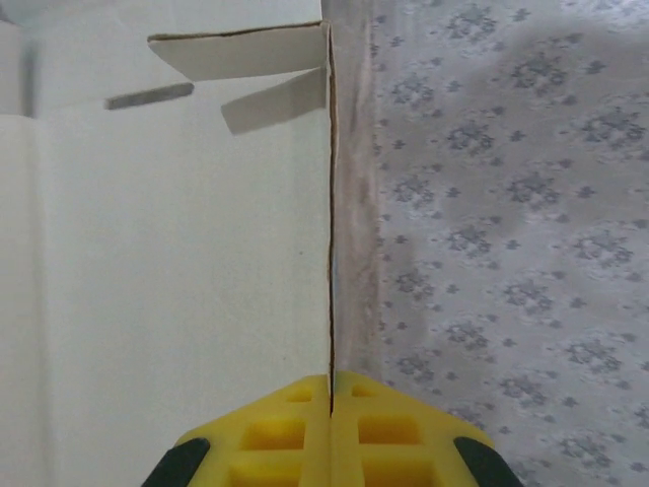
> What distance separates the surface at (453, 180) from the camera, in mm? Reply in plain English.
Estimated at 453 mm.
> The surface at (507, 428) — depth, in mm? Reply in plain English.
Looks like 480 mm.
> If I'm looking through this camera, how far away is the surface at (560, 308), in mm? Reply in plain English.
Around 425 mm.
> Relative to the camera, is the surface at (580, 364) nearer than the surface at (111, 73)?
Nope.
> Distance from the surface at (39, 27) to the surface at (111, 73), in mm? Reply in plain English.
It's about 33 mm.
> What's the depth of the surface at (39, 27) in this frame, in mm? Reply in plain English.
Maybe 145 mm.
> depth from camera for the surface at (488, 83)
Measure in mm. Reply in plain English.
I'd say 415 mm.
